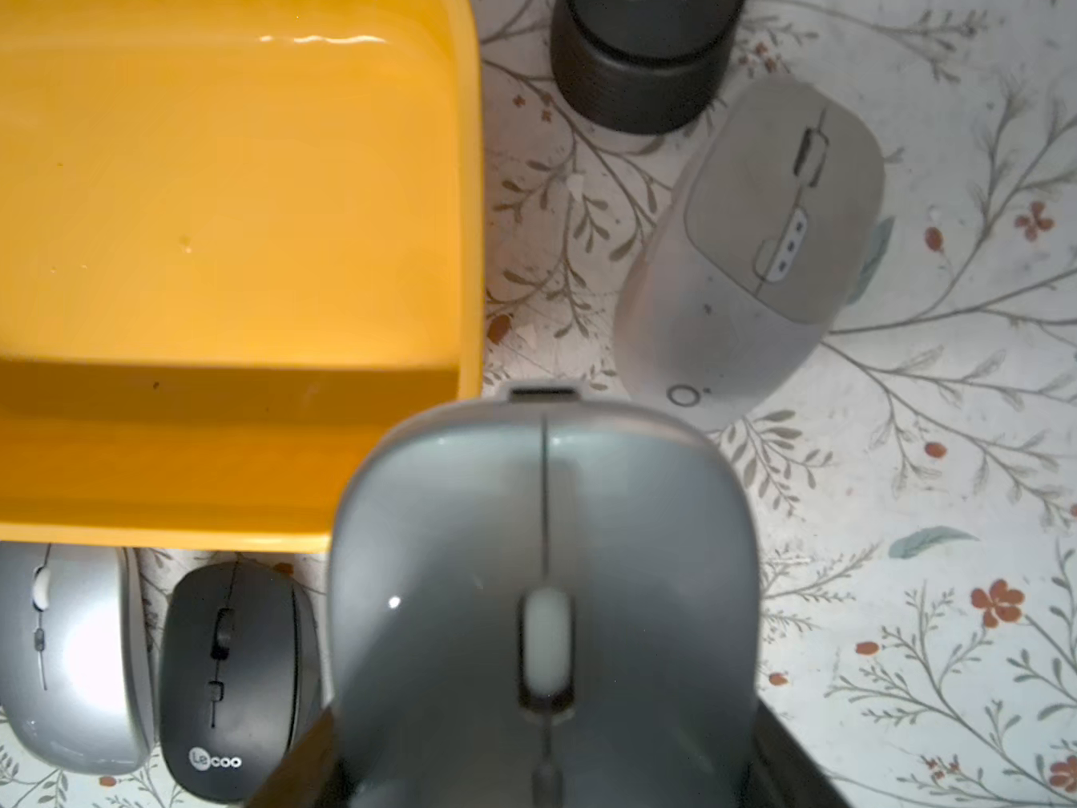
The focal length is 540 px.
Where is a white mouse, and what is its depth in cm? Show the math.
Pixel: (744, 274)
Edge pixels: (666, 212), (840, 305)
Apparent span = √((840 − 666)² + (305 − 212)²) = 197 px
Physical span ≈ 6.1 cm
Depth = focal length × physical span ÷ apparent span = 540 × 6.1 ÷ 197 = 16.7 cm
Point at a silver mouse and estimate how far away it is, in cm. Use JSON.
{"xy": [66, 601], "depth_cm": 21.4}
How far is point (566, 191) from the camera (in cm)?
19.8
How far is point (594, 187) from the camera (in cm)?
19.7
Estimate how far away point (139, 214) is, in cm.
20.3
